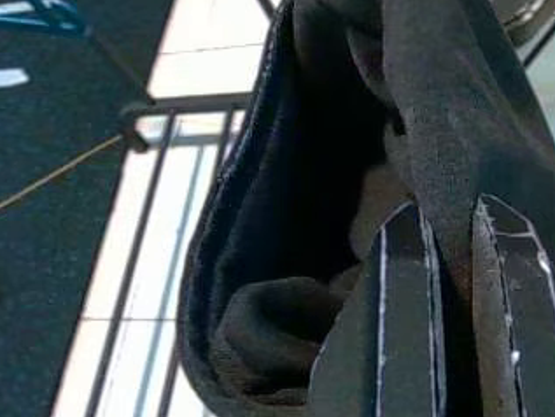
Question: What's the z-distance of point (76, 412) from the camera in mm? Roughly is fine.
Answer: 1081

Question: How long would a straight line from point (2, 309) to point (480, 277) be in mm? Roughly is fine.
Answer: 1194

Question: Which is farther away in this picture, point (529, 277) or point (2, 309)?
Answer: point (2, 309)

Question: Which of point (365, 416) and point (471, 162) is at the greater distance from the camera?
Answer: point (471, 162)

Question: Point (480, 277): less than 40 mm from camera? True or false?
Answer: false

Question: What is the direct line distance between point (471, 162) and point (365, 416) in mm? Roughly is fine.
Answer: 50

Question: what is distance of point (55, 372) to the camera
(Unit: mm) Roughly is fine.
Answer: 1113

